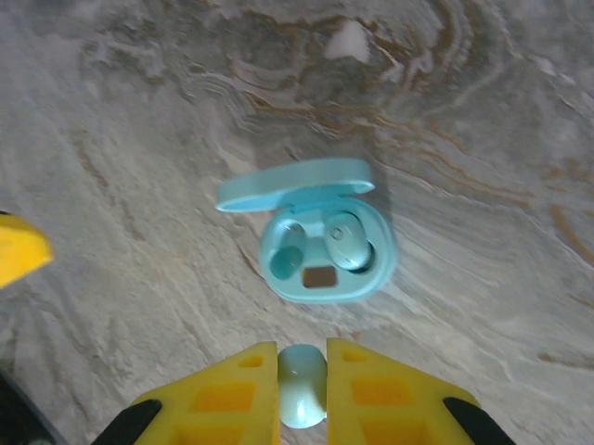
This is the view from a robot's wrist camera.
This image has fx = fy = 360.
- closest to lens, the light blue charging case or the spot at pixel 55,126: light blue charging case
- range to the spot at pixel 284,382 (m): 0.084
